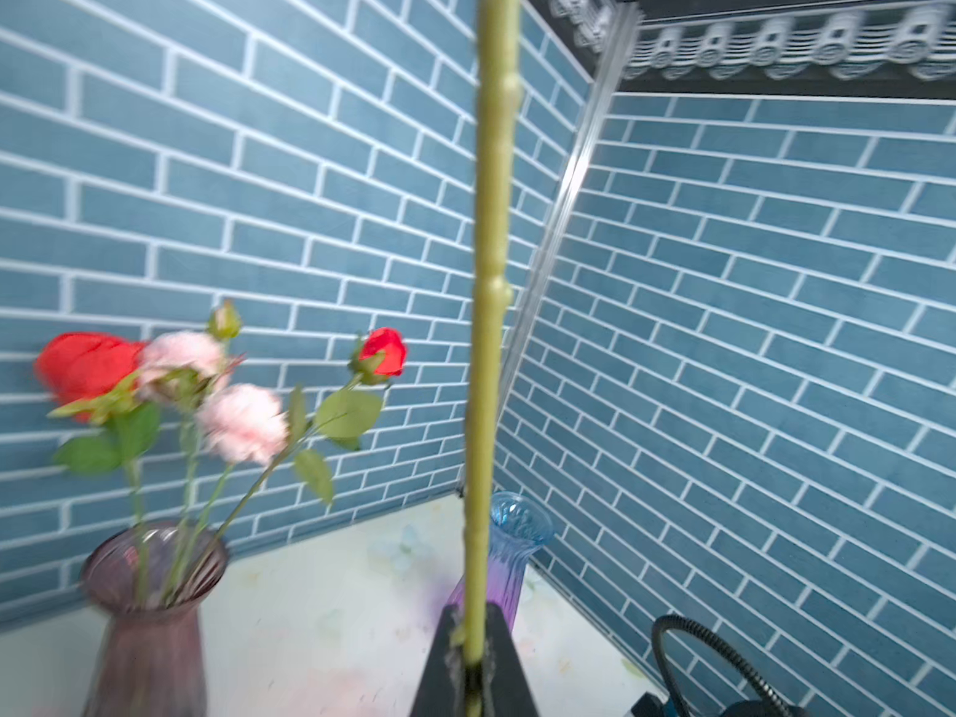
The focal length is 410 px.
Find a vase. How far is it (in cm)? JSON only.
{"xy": [150, 674], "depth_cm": 33.9}
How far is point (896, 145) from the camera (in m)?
0.514
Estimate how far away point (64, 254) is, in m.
0.377
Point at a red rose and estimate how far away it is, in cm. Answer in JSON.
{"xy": [85, 361], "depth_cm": 34.5}
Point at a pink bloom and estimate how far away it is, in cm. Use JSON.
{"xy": [240, 415], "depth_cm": 35.3}
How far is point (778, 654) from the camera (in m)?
0.610
